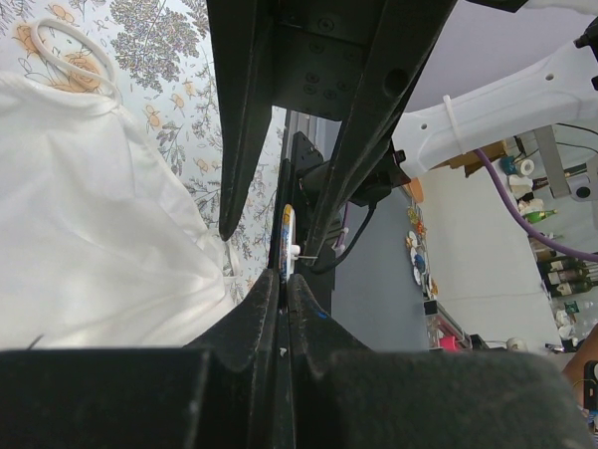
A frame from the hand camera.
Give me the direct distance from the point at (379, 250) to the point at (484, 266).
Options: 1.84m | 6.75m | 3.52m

1.84m

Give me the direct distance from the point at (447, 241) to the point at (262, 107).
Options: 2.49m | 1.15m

2.49m

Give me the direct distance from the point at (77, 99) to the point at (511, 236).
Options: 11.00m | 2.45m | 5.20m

2.45m

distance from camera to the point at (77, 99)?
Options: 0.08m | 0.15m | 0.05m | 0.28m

0.28m

